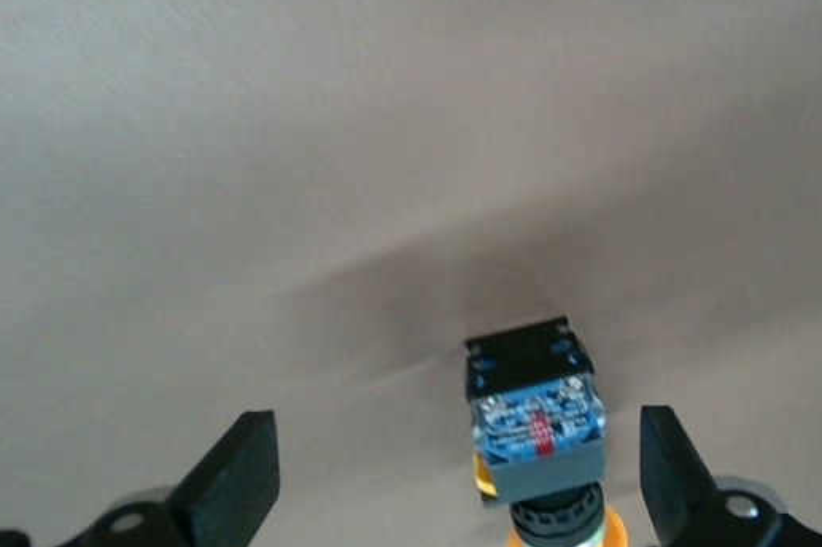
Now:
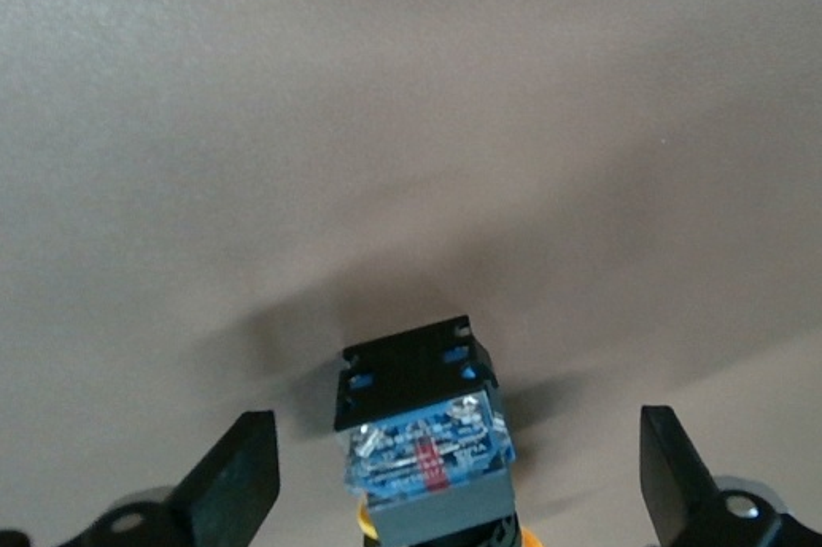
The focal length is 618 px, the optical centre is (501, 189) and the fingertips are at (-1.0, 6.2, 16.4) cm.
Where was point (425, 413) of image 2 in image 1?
[539, 389]
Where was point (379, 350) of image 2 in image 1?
[497, 341]
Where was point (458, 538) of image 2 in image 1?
[558, 497]
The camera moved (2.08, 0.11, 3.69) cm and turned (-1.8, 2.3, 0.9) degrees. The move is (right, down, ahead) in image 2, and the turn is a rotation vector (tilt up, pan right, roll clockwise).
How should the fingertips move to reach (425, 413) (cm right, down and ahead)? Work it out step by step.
Match in image 1: (539, 389)
Lens distortion: small
Without the rotation = (539, 389) rotated by (1.8, -2.3, -0.9) degrees = (517, 367)
Parallax in x = 517 - 425 = 92 px
Pixels from centre = 517 - 501 = 16 px
Depth = (focal length * move right - pixels from centre * move ahead) / parallax = (618 * 2.08 - 16 * 3.69) / 92 = (1285.44 - 59.04) / 92 = 1226.4 / 92 = 13.3 cm
Right of the camera = (x - centre x) * depth / focal length = (425 - 501) * 13.3 / 618 = -1.6 cm
Down from the camera = (y - centre y) * depth / focal length = (413 - 189) * 13.3 / 618 = 4.8 cm
Offset = (right, down, depth) - fingertips = (-1.6, 4.8, 13.3) - (-1.0, 6.2, 16.4) = (-0.6, -1.4, -3.1) cm
Between the fingers? maybe
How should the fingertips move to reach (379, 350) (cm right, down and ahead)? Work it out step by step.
Match in image 1: (497, 341)
Lens distortion: small
Without the rotation = (497, 341) rotated by (1.8, -2.3, -0.9) degrees = (475, 321)
Parallax in x = 475 - 379 = 96 px
Pixels from centre = 475 - 501 = -26 px
Depth = (focal length * move right - pixels from centre * move ahead) / parallax = (618 * 2.08 - (-26) * 3.69) / 96 = (1285.44 - (-95.94)) / 96 = 1381.38 / 96 = 14.4 cm
Right of the camera = (x - centre x) * depth / focal length = (379 - 501) * 14.4 / 618 = -2.8 cm
Down from the camera = (y - centre y) * depth / focal length = (350 - 189) * 14.4 / 618 = 3.8 cm
Offset = (right, down, depth) - fingertips = (-2.8, 3.8, 14.4) - (-1.0, 6.2, 16.4) = (-1.8, -2.4, -2.0) cm
Between the fingers? no
